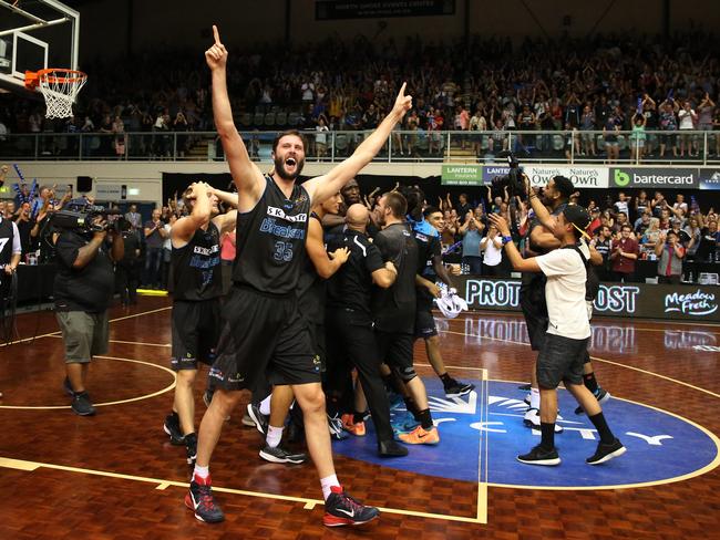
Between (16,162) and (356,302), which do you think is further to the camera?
(16,162)

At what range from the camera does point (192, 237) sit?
5520 mm

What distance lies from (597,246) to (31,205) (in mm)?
12606

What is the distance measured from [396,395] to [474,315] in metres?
8.01

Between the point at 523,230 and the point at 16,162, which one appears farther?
the point at 16,162

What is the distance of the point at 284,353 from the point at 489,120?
61.4 ft

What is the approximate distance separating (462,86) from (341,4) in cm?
727

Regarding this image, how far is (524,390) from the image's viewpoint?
314 inches

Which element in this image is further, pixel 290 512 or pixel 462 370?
pixel 462 370

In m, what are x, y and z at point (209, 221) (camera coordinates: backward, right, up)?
(-5.76, -1.24, 0.40)

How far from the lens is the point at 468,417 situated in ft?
22.3

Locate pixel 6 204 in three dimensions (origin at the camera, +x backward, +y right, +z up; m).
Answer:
(-10.43, -5.29, 0.99)

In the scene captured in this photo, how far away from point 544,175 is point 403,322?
45.7 ft

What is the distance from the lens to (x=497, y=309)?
16000mm

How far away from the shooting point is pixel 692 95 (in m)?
21.0

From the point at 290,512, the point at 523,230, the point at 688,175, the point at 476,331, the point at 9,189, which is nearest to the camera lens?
the point at 290,512

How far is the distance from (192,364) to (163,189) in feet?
57.0

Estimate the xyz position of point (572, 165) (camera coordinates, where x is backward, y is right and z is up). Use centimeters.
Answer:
(-1869, 568, 280)

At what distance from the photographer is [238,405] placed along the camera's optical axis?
7.02 metres

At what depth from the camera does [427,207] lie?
24.8 ft

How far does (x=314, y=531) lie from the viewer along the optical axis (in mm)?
4117

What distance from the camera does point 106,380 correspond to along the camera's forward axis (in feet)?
26.2

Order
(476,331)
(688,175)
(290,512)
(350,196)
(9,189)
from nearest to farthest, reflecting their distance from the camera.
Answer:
(290,512), (350,196), (476,331), (688,175), (9,189)
